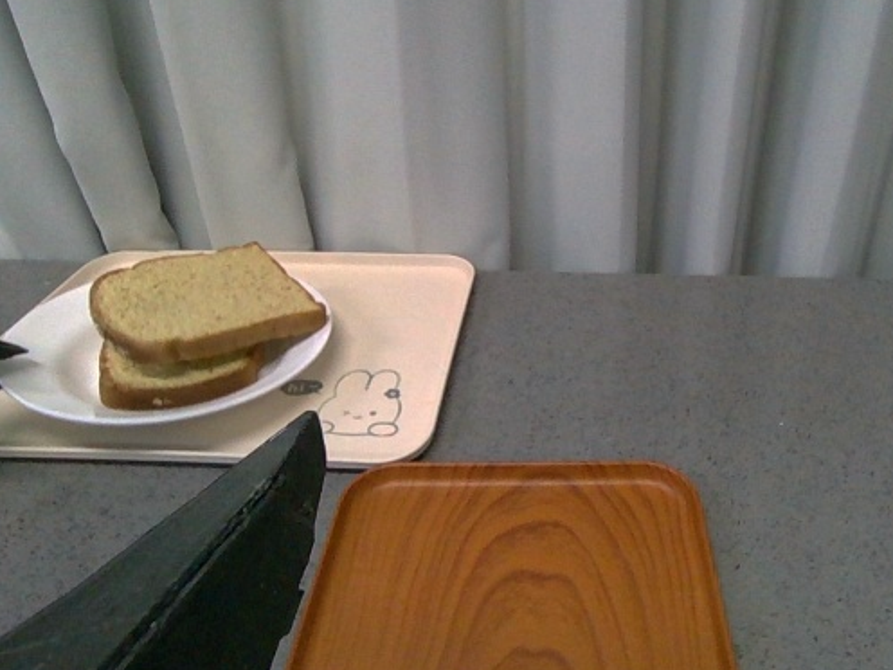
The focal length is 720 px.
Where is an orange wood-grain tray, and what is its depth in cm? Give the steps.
Location: (470, 575)
Opposite edges: (315, 577), (715, 577)
Span in pixels = 715 - 315 = 400 px
Actual span ≈ 21.9 cm
Distance from the camera = focal length · actual span / span in pixels = 720 · 21.9 / 400 = 39.4 cm
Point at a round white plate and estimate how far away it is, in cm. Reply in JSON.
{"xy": [51, 380], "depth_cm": 52.6}
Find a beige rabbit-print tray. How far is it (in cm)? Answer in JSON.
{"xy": [375, 384], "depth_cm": 53.7}
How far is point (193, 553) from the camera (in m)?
0.071
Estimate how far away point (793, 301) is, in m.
0.646
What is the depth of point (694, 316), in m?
0.626
